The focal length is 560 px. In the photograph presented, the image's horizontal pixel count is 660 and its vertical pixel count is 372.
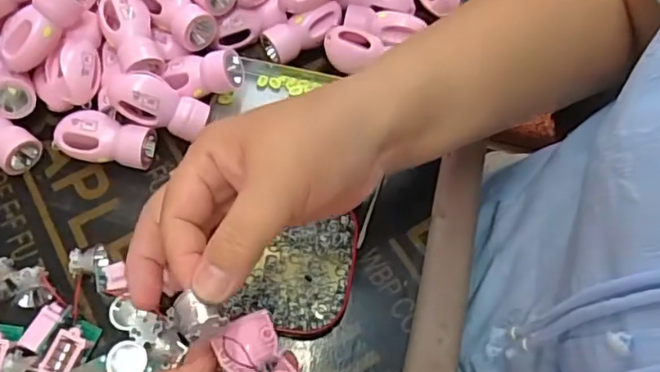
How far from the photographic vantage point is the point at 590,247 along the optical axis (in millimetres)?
245

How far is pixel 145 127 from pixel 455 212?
0.225 metres

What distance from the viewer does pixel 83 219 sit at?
38.4 centimetres

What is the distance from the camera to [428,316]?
1.181ft

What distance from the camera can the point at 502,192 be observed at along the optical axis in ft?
1.452

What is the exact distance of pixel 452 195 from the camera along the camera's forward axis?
0.398m

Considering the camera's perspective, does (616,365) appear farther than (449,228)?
No

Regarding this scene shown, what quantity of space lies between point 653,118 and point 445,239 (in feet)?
0.579

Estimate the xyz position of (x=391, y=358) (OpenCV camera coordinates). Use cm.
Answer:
(3.9, 11.0, 35.7)

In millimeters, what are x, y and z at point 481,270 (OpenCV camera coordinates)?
(106, 60, 397)

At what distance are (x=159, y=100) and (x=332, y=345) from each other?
0.658 feet

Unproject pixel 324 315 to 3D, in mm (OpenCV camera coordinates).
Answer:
(-3, 84, 361)

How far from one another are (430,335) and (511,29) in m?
0.189

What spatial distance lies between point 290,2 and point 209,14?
0.061 meters

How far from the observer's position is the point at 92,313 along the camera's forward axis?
0.354 m

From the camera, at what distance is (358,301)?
0.371 m

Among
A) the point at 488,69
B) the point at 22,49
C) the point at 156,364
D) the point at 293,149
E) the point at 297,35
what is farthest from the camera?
the point at 297,35

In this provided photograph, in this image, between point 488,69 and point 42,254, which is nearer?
point 488,69

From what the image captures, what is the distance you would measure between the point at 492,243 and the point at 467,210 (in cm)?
3.1

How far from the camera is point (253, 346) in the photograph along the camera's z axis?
28.6 cm

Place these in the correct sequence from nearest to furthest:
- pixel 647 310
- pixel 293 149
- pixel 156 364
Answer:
pixel 647 310 < pixel 293 149 < pixel 156 364

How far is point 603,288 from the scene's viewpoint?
0.230 m
